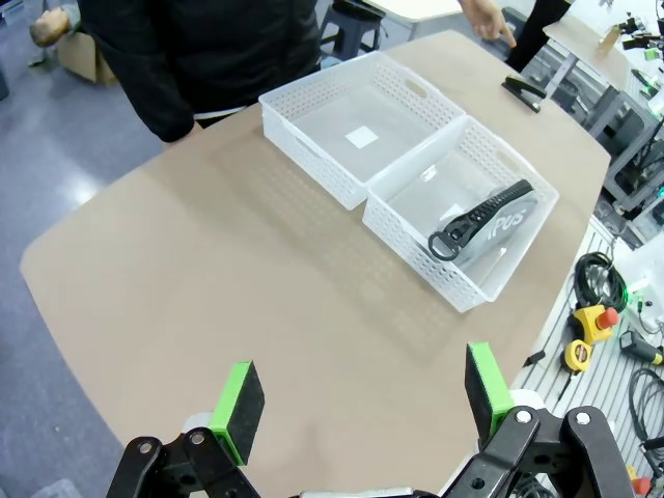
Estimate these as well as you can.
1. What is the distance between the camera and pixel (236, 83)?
64.2 centimeters
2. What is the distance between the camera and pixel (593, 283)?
74.0 centimeters
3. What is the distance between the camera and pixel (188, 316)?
42.0 centimeters
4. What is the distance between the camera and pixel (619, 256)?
79.0 centimeters
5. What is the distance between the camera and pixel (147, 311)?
41.1 centimeters
